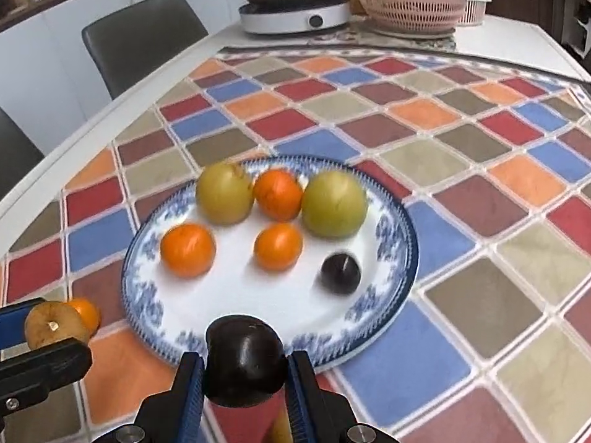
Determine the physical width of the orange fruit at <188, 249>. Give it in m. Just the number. 0.040
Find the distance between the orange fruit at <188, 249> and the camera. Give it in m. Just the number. 0.260
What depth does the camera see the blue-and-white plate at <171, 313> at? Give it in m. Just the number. 0.254
